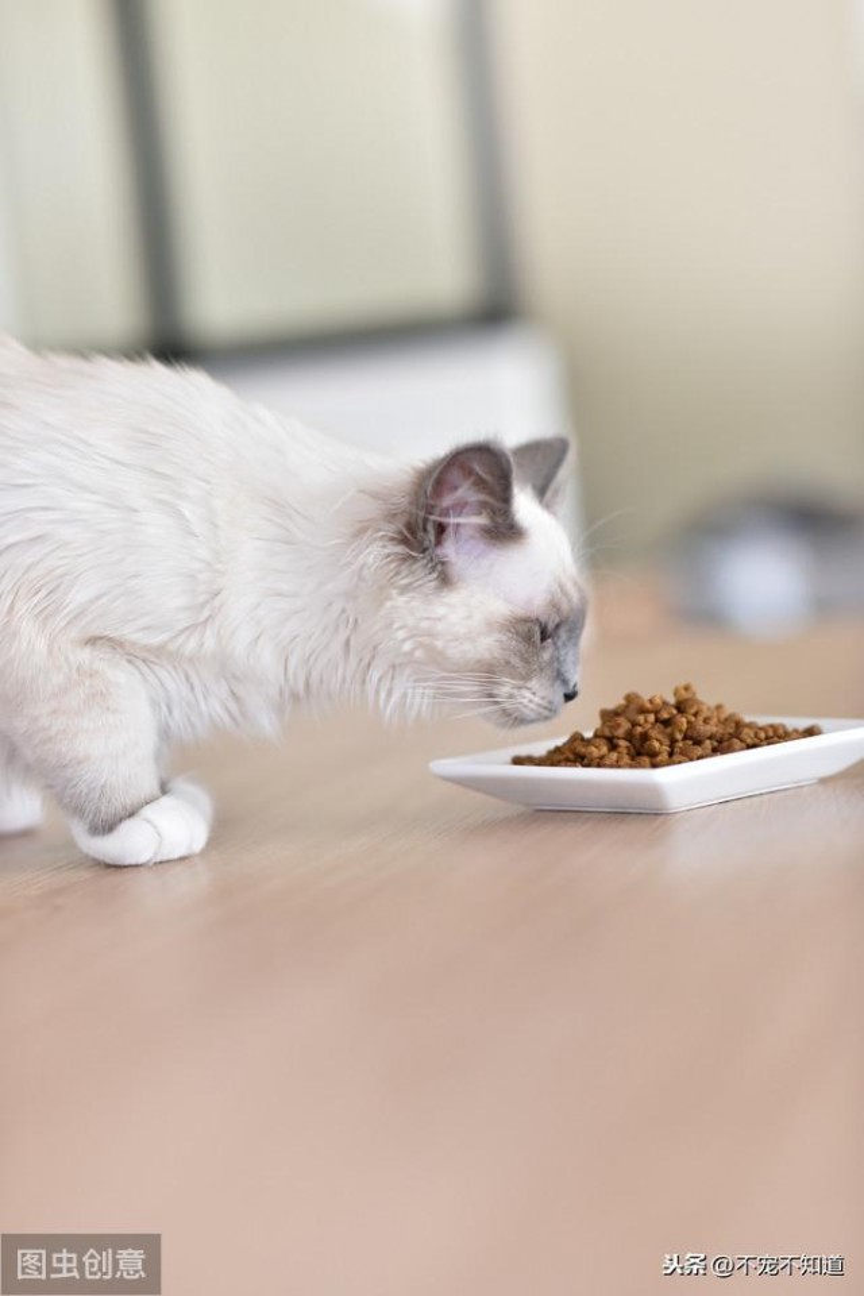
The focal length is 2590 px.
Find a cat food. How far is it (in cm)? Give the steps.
Pixel: (663, 733)
Endpoints: (512, 758), (817, 725)
Size in the image = √((817 - 512)² + (758 - 725)²) = 307 px
Real size ≈ 11.0 cm
Depth = focal length · real size / size in the image = 2590 · 11.0 / 307 = 92.8 cm
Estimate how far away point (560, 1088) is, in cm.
64.6
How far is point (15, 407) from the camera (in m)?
0.955
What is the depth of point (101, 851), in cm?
92.2
